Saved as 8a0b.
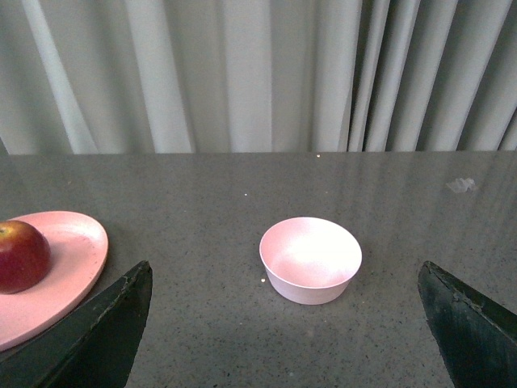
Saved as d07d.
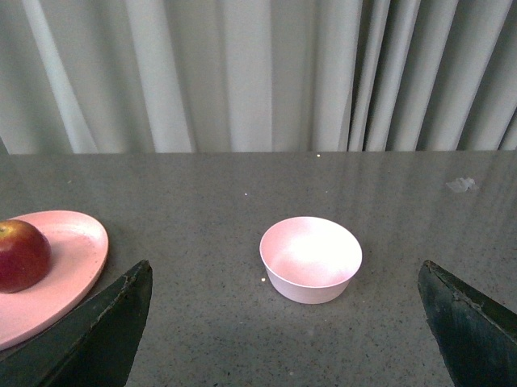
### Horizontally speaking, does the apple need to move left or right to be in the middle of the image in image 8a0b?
right

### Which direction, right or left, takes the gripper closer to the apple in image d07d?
left

